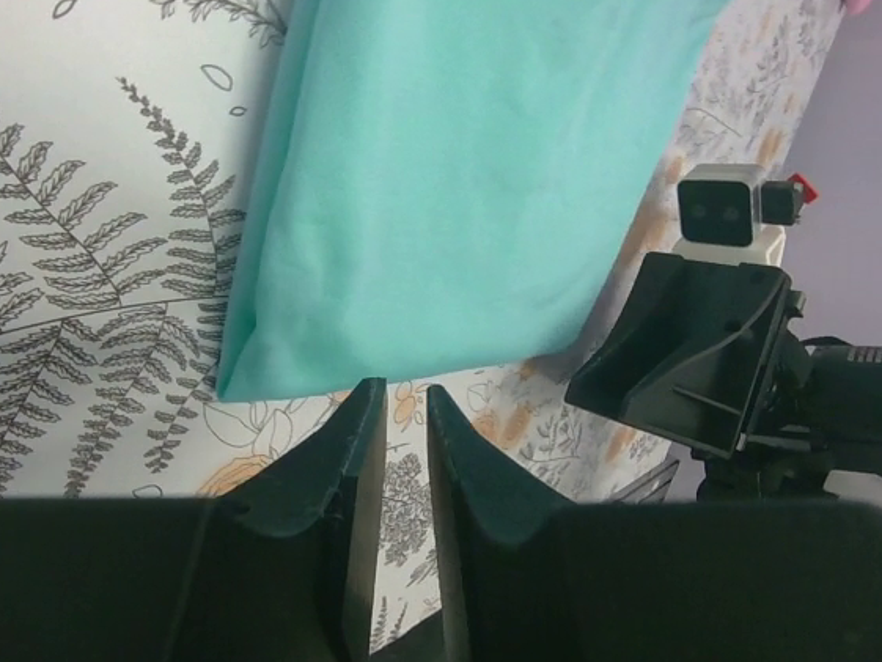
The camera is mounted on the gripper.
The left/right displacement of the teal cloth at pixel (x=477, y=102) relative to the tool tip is 23 mm to the right.
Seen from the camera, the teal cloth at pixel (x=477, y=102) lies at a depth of 197 mm.
